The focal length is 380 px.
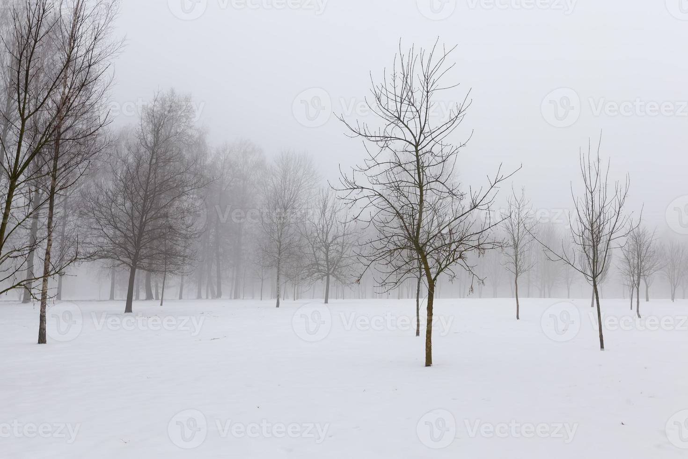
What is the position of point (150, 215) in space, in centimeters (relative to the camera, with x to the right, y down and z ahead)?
(-1124, -80, 2173)

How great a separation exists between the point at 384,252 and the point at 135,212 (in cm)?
2274

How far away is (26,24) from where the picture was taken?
599cm

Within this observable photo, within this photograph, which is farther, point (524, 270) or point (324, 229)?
point (324, 229)

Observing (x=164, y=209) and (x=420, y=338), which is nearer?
(x=420, y=338)

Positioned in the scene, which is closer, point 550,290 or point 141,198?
point 141,198

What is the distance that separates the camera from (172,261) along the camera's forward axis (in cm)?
2034

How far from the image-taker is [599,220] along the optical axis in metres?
12.1

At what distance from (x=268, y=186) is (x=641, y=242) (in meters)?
33.7

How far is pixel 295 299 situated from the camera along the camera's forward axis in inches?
1367

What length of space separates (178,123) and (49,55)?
37.6 feet

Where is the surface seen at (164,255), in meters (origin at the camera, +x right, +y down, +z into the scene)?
(-9.50, 1.38, 19.91)

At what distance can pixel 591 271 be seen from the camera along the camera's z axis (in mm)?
11078

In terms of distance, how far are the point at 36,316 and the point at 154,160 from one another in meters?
10.5

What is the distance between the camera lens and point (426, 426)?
516cm

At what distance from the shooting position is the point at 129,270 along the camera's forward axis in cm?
2636

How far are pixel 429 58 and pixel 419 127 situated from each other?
159cm

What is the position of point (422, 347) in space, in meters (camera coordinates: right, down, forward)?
(2.40, 3.60, 11.44)

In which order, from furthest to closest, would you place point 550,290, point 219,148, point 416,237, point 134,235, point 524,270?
1. point 550,290
2. point 219,148
3. point 524,270
4. point 134,235
5. point 416,237

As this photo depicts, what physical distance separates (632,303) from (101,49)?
108 ft

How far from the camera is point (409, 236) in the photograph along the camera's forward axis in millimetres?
8648

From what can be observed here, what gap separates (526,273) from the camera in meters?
57.2

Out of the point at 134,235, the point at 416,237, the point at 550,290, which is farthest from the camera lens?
the point at 550,290
